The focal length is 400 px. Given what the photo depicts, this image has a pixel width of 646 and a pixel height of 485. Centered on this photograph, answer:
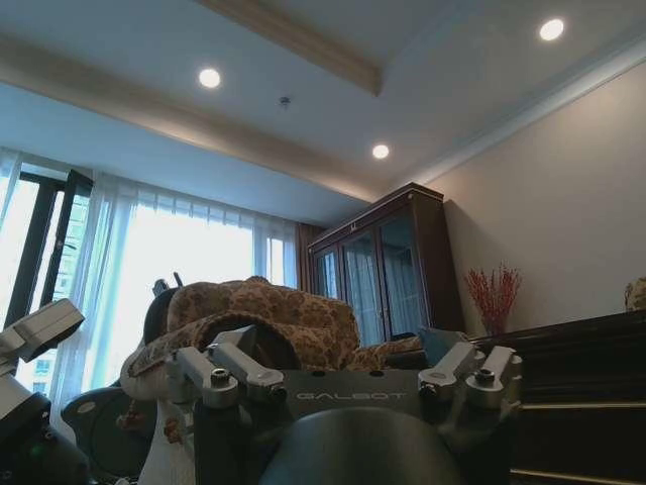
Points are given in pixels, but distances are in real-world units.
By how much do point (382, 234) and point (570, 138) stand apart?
1600mm

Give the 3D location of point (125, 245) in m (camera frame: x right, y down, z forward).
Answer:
(-1.743, -0.022, 3.552)

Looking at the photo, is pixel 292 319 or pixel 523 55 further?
pixel 523 55

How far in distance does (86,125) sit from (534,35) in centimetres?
320.1

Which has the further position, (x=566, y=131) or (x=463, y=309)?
(x=463, y=309)

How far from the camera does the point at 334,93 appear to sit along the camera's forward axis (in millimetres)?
3008

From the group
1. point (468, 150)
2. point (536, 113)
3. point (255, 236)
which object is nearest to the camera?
point (536, 113)

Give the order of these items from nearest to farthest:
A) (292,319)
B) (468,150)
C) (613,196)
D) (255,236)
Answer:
(292,319) → (613,196) → (468,150) → (255,236)

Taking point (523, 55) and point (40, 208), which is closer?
point (523, 55)

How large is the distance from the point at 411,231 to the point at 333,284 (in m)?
1.134

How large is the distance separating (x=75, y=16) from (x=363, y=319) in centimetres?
302.8

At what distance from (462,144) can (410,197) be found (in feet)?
2.447

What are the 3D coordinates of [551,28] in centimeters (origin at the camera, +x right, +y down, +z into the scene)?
(149.6, -141.5, 254.6)

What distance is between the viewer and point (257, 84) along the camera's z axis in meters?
2.884

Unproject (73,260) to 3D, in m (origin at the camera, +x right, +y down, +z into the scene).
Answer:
(-2.080, 0.106, 3.325)

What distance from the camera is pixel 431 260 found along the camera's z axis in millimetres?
3229

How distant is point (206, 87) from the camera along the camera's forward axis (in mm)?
2891

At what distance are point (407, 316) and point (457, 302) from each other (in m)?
0.427

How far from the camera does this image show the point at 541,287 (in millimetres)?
2769

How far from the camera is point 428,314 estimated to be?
3021mm

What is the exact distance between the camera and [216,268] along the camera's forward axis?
4.007m

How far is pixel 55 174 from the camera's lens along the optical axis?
3423 mm

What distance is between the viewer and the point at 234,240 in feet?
13.867
